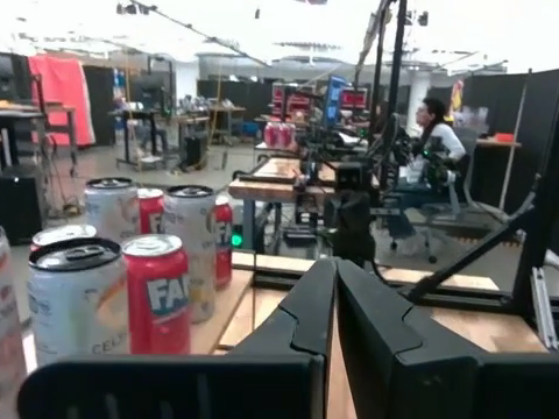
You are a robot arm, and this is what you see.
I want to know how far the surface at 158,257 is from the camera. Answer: 34.0 centimeters
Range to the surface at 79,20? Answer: 517.9 centimeters
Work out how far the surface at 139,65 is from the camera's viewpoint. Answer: 552.9 centimeters
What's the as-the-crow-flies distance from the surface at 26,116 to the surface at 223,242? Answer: 397.4 centimeters
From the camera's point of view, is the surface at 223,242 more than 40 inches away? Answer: no
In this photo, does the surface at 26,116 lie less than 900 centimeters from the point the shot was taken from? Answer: yes
